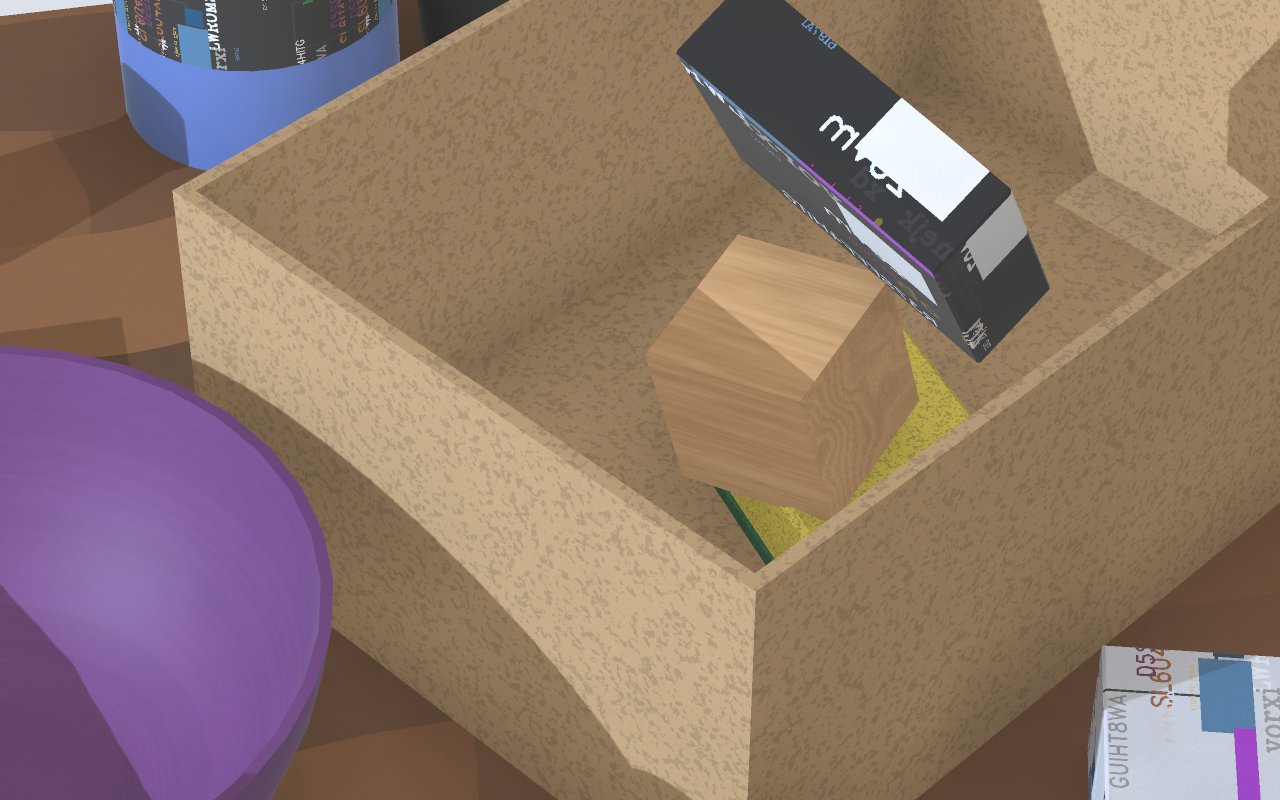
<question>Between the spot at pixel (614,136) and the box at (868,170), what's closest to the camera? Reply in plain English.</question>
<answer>Of the spot at pixel (614,136) and the box at (868,170), the camera is closer to the box at (868,170).</answer>
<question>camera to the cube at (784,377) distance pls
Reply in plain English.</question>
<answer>Looking through the camera, the cube at (784,377) is about 83.9 cm away.</answer>
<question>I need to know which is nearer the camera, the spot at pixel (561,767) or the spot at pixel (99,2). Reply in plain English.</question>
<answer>When the spot at pixel (561,767) and the spot at pixel (99,2) are compared by distance to the camera, the closer is the spot at pixel (561,767).</answer>
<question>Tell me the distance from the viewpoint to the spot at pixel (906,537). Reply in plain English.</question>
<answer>In camera coordinates, the spot at pixel (906,537) has a depth of 76.5 cm.</answer>
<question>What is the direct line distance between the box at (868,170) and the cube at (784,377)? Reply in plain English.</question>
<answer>Measured point to point, the box at (868,170) and the cube at (784,377) are 7.4 cm apart.</answer>
